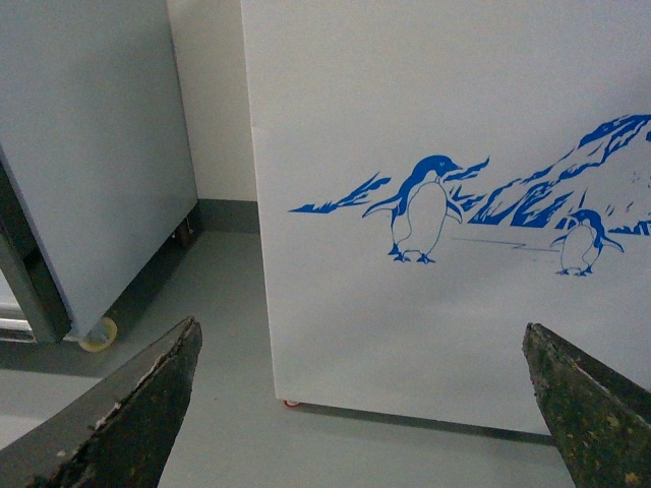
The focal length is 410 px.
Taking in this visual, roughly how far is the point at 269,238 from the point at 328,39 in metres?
0.213

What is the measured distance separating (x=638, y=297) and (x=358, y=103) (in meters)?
0.353

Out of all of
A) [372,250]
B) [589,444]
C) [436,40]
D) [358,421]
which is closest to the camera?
[589,444]

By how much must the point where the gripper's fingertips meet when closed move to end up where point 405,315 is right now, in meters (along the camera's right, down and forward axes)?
(0.086, 0.057, 0.380)

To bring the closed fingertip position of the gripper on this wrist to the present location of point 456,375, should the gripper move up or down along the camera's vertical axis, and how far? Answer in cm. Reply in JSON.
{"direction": "down", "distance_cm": 14.0}

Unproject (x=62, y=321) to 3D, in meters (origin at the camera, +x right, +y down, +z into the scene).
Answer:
(-0.431, 0.118, 0.659)

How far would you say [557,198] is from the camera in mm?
383

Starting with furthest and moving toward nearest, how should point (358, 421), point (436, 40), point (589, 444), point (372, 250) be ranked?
point (358, 421) > point (372, 250) > point (436, 40) > point (589, 444)

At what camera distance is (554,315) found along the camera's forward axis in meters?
0.445

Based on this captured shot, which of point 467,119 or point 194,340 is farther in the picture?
point 467,119

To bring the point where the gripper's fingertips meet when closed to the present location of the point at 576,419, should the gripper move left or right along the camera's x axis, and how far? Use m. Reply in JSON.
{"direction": "right", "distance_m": 0.042}

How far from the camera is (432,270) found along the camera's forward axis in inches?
17.48

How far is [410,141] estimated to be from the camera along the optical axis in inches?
14.96

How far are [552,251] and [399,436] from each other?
36.5cm

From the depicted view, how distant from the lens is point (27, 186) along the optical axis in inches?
21.32

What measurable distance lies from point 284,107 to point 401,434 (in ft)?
1.640

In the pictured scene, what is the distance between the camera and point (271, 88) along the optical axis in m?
0.375

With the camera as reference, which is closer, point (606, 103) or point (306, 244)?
point (606, 103)

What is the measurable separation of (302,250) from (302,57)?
20.0 centimetres

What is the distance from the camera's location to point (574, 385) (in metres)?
0.081

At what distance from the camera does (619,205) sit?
0.377m

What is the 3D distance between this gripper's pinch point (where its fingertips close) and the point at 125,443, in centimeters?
5.5

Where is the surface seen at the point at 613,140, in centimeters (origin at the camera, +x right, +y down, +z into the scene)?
(25.2, -9.5, 35.2)

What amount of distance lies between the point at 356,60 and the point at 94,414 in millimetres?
352

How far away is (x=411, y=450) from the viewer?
1.938 feet

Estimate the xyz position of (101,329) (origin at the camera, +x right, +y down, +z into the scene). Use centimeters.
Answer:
(-41.5, 14.9, 74.6)

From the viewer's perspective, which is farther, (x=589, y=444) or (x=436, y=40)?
(x=436, y=40)
